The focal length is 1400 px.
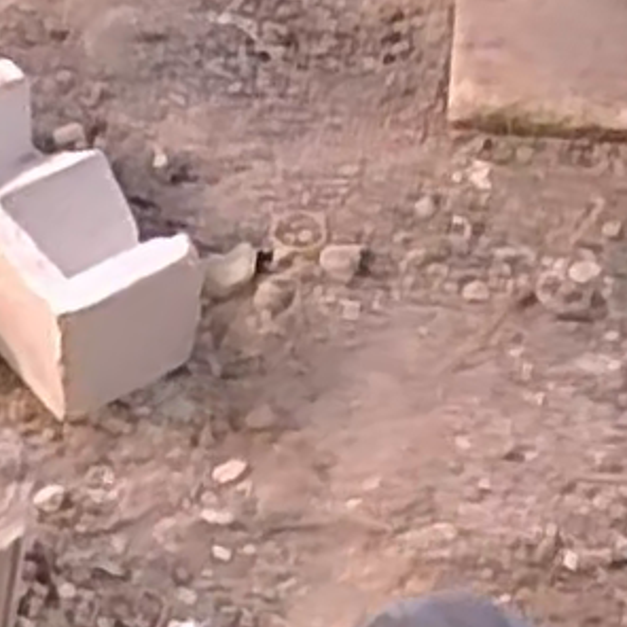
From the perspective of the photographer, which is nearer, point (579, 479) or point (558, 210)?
point (579, 479)

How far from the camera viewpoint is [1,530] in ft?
2.217

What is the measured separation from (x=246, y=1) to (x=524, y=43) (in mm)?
233

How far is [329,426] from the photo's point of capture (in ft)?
2.751

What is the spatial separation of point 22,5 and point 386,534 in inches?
19.34

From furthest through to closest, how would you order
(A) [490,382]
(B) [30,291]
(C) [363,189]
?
(C) [363,189] → (A) [490,382] → (B) [30,291]

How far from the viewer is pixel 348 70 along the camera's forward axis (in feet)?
3.436

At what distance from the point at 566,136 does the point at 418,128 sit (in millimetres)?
101

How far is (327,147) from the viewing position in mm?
979

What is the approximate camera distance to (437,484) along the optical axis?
0.815 meters

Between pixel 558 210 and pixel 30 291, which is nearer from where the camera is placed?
pixel 30 291

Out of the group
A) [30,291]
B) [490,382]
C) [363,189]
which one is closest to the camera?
[30,291]

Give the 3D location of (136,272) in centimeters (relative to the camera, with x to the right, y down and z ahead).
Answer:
(-9.8, -2.3, 78.0)

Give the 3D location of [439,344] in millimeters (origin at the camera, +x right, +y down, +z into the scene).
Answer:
(79, 20, 877)

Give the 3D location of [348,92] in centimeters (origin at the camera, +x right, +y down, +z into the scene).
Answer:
(2.5, -15.8, 102.5)

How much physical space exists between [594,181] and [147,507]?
14.99 inches

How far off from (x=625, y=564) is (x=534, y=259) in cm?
23.1

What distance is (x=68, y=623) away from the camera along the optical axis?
741 mm

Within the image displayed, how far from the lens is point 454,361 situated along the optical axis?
2.854 ft

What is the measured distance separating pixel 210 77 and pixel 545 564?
0.454 m

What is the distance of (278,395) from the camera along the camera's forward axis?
2.792 ft

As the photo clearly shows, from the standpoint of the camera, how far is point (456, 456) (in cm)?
82.8
